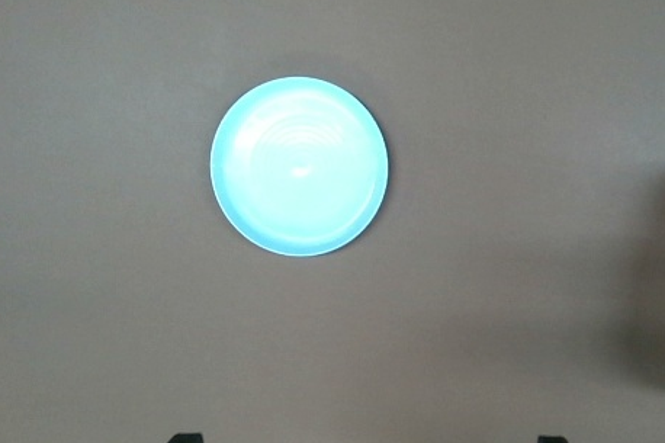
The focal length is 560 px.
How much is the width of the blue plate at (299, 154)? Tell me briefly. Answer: The blue plate at (299, 154) is roughly 18.2 cm across.
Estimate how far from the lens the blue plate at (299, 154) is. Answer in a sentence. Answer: The distance from the camera to the blue plate at (299, 154) comes out to 59.2 cm.
